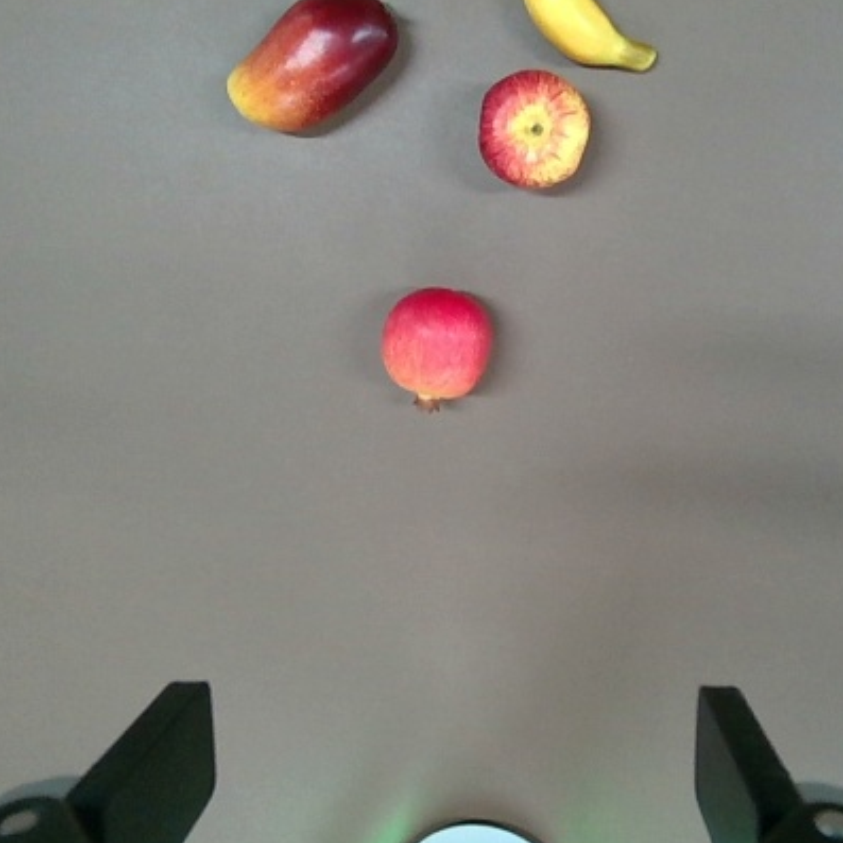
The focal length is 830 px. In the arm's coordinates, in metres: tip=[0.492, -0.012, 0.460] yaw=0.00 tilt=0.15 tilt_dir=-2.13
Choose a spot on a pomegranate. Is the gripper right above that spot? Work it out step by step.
Pomegranate: pixel (438, 345)
Going straight down, the gripper lands at: (539, 369)
Gap right in the image ≈ -0.065 m
Gap up in the image ≈ 0.028 m
Image right, in the arm's axes = (cos(yaw), sin(yaw)) = (cos(0.00), sin(0.00)) = (1.000, 0.000)
Image up, in the arm's axes = (-sin(yaw), cos(yaw)) = (0.000, 1.000)
Move = gap right × image right + gap up × image up = -0.065 × (1.000, 0.000) + 0.028 × (0.000, 1.000) = (-0.065, 0.028) m
Goal = tip + move = (0.492, -0.012) + (-0.065, 0.028) = (0.427, 0.016) m
Length of the move = √((-0.065)² + 0.028²) = 0.071 m
Lined up (within 0.02 m)? 0.071 ≥ 0.02, so no
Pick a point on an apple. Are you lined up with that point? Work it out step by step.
Apple: pixel (534, 128)
Going straight down, the gripper lands at: (539, 369)
Gap right in the image ≈ 0.001 m
Gap up in the image ≈ 0.164 m
Image right, in the arm's axes = (cos(yaw), sin(yaw)) = (cos(0.00), sin(0.00)) = (1.000, 0.000)
Image up, in the arm's axes = (-sin(yaw), cos(yaw)) = (0.000, 1.000)
Move = gap right × image right + gap up × image up = 0.001 × (1.000, 0.000) + 0.164 × (0.000, 1.000) = (0.001, 0.164) m
Goal = tip + move = (0.492, -0.012) + (0.001, 0.164) = (0.493, 0.152) m
Length of the move = √(0.001² + 0.164²) = 0.164 m
Lined up (within 0.02 m)? 0.164 ≥ 0.02, so no
